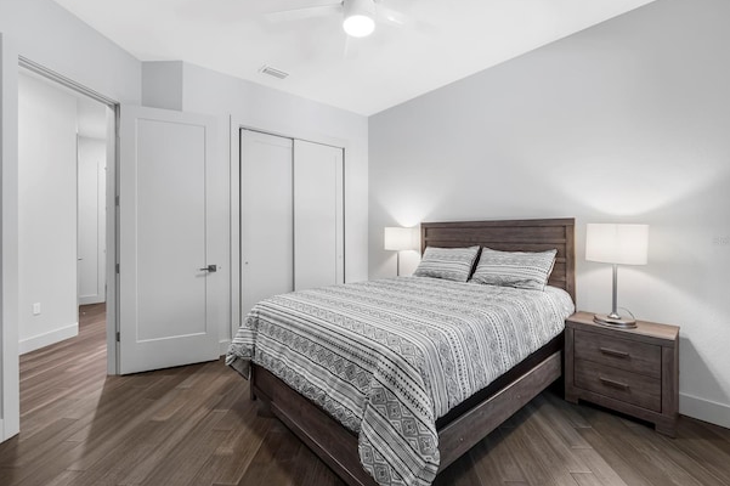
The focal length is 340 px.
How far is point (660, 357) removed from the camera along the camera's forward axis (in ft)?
6.82

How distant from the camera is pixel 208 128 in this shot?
10.8ft

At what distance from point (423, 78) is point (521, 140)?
1240mm

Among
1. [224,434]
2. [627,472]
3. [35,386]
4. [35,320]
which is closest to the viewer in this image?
[627,472]

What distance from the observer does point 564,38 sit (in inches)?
112

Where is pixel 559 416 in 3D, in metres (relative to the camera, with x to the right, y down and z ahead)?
(1.32, 1.17, 2.32)

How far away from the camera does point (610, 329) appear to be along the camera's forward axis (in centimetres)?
228

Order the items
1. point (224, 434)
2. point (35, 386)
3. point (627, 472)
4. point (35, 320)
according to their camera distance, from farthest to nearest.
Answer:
point (35, 320) → point (35, 386) → point (224, 434) → point (627, 472)

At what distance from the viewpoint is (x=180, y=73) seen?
322cm

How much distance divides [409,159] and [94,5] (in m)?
3.14

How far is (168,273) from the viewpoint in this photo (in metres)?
3.14

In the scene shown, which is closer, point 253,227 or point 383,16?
point 383,16

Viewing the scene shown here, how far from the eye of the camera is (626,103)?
2.54 metres

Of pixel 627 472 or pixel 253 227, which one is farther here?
pixel 253 227

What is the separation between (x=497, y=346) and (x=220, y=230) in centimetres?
275

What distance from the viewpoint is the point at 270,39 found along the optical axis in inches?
114

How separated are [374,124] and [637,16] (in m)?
2.92

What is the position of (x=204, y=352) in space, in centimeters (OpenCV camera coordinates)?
(-153, 105, 330)

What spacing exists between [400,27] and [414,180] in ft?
5.99

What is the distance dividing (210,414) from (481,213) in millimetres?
2918

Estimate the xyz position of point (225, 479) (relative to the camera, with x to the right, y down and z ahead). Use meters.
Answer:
(-0.70, 1.18, 1.73)

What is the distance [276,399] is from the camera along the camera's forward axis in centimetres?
218

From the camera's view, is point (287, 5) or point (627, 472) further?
point (287, 5)
